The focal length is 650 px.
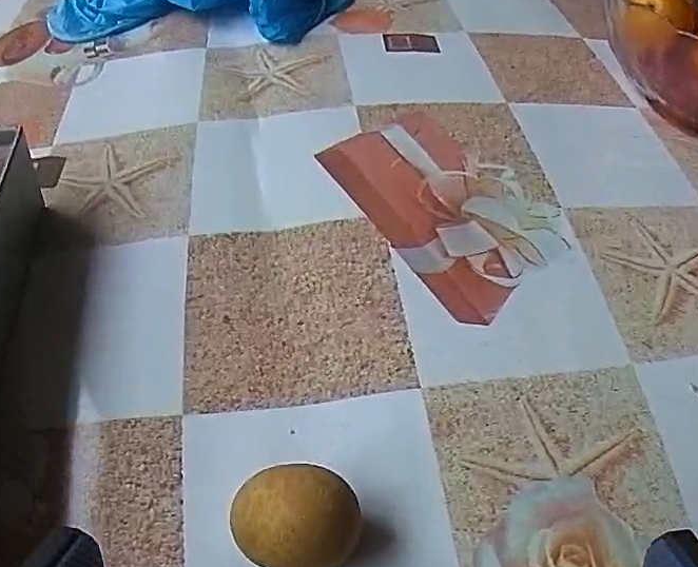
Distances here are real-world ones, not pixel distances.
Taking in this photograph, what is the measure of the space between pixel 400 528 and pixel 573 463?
4.7 centimetres

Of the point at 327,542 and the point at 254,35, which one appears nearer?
the point at 327,542

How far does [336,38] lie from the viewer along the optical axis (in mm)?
292

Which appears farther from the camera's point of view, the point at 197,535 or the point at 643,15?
the point at 643,15

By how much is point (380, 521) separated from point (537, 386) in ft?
0.187

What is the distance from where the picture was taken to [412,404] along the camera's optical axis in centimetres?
16.3

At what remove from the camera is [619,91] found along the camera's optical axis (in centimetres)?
27.2

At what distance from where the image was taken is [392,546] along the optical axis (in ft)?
0.456

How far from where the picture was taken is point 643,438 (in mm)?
157

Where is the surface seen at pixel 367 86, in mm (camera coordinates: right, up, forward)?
(7, 82, 263)

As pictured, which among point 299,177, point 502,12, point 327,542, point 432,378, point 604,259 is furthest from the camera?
point 502,12

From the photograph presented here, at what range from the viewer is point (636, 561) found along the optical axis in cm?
13.5

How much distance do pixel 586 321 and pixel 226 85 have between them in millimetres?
176

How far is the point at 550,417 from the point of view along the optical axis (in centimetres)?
16.1

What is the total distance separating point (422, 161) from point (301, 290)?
7.2cm

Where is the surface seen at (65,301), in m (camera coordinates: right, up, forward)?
(-0.087, -0.004, 0.188)

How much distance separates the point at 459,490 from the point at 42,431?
4.33 inches

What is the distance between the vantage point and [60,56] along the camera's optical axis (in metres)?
0.293

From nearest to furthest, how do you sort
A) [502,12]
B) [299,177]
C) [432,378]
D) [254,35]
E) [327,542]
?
[327,542], [432,378], [299,177], [254,35], [502,12]

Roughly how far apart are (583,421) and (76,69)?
269 mm

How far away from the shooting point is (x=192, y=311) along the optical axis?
184mm

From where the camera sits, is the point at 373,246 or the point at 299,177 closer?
the point at 373,246

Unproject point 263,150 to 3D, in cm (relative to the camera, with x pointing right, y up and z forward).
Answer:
(-3.1, 4.9, 23.4)
